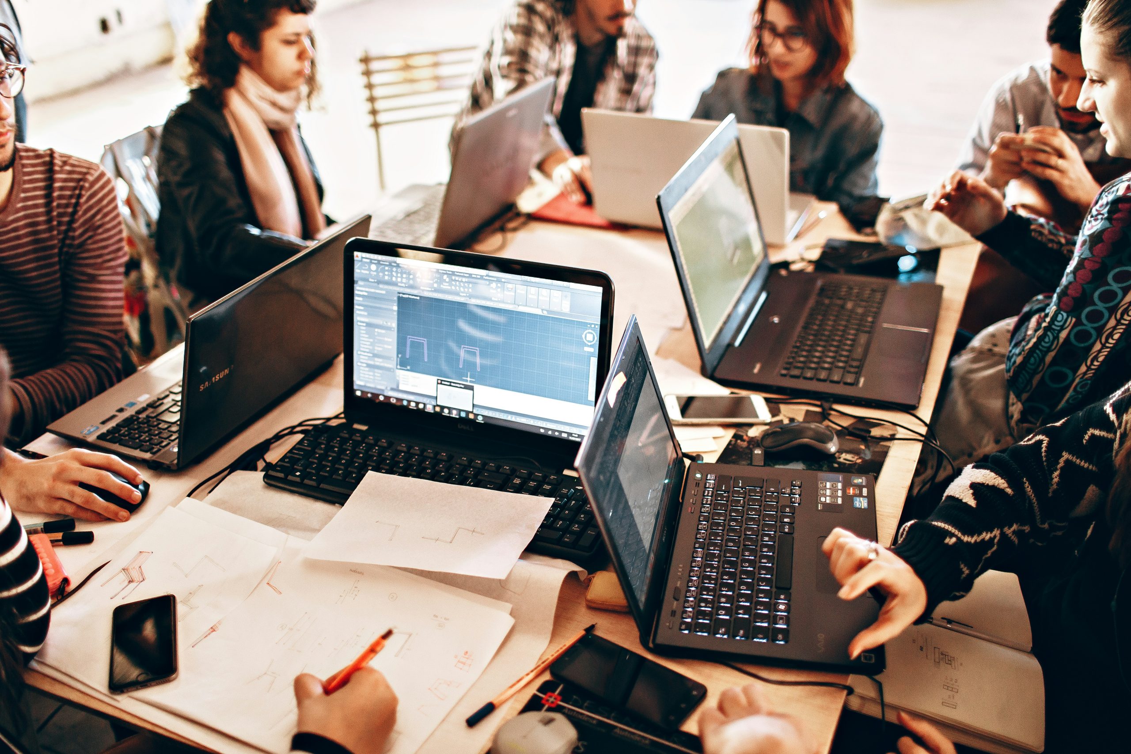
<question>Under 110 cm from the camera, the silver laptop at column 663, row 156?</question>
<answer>No</answer>
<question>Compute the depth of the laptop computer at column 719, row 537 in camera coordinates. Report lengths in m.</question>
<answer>Around 1.258 m</answer>
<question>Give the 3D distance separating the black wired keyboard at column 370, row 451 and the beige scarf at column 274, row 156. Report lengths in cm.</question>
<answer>Around 97.3 cm</answer>
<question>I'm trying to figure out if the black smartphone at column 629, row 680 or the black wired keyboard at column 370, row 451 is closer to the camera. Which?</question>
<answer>The black smartphone</answer>
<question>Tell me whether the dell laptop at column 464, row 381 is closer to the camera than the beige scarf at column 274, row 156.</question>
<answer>Yes</answer>
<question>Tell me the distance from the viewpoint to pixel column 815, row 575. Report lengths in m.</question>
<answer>Around 1.211 m</answer>
